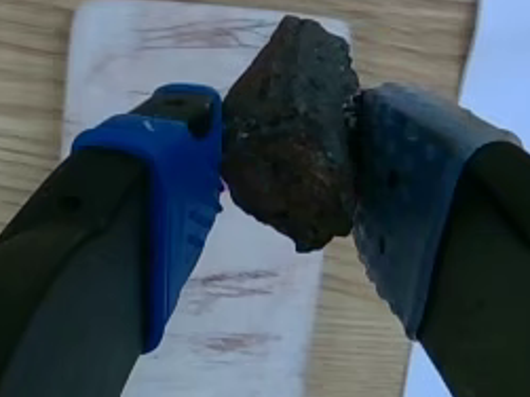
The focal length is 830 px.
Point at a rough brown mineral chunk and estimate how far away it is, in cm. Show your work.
Position in the image: (288, 169)
Edges: (288, 235), (292, 17)
Apparent span = sqrt((292 - 288)^2 + (235 - 17)^2) = 218 px
Real span: about 3.4 cm
Depth = focal length * real span / apparent span = 830 * 3.4 / 218 = 12.9 cm
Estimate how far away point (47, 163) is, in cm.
19.7
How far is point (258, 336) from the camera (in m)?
0.195
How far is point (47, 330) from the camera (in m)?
0.082
